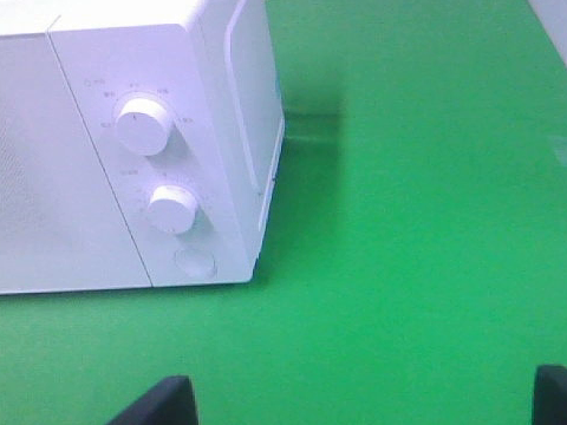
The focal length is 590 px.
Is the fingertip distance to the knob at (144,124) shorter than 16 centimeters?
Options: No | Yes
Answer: No
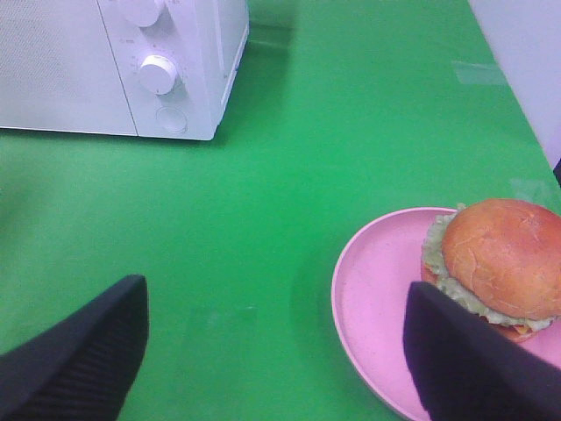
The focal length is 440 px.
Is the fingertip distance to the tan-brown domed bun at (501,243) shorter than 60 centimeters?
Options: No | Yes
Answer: Yes
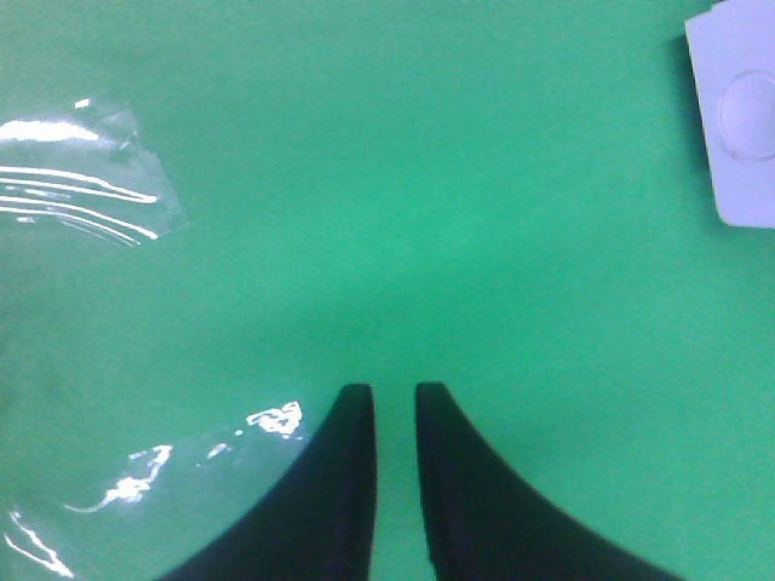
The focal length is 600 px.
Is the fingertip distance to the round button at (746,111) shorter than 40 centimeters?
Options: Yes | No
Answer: Yes
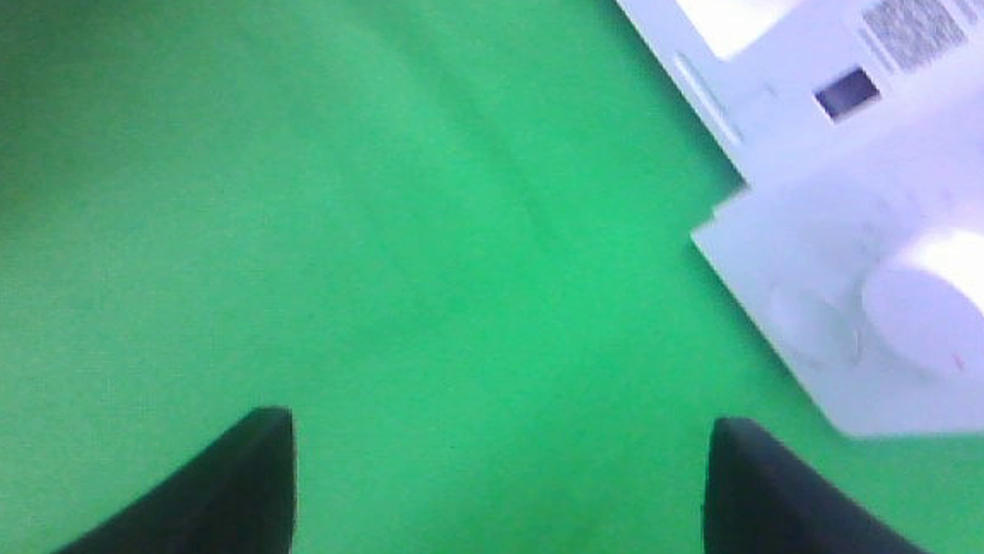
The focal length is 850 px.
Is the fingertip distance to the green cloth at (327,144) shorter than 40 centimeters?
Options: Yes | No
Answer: Yes
